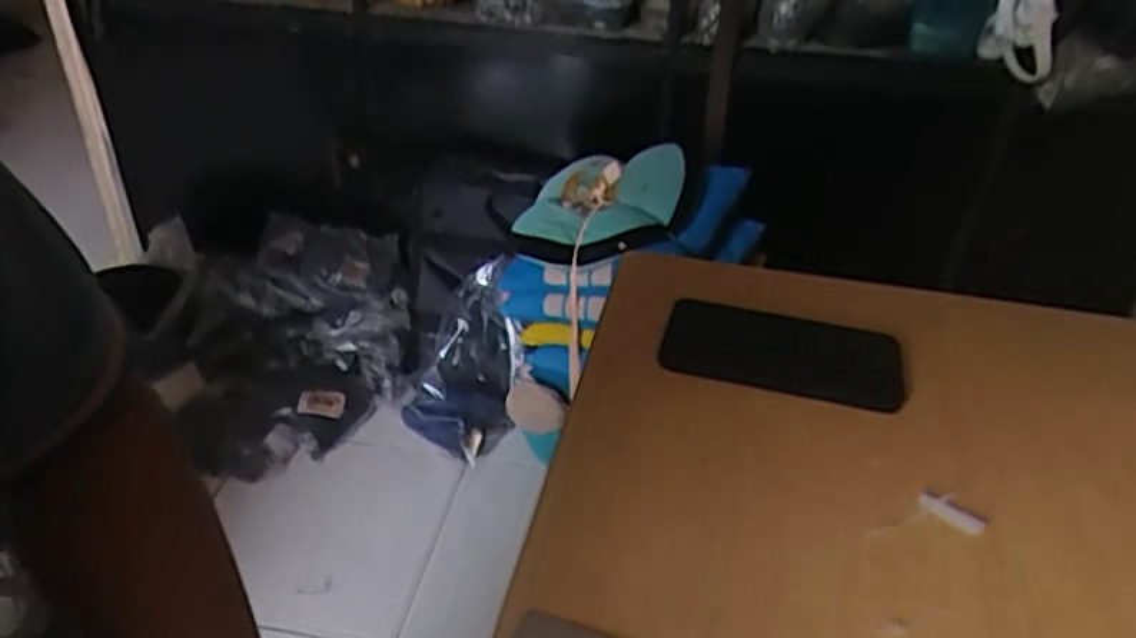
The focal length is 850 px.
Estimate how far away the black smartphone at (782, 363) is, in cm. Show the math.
Edges: (664, 332), (905, 377)
True size across the line of sight ≈ 16.5 cm
Apparent size = √((905 - 664)² + (377 - 332)²) = 245 px
Distance from the camera = focal length × true size / apparent size = 850 × 16.5 / 245 = 57.2 cm
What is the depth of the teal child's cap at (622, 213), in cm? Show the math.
Edges: (513, 221), (684, 180)
True size across the line of sight ≈ 26.7 cm
Apparent size = √((684 - 513)² + (221 - 180)²) = 176 px
Distance from the camera = focal length × true size / apparent size = 850 × 26.7 / 176 = 128.9 cm
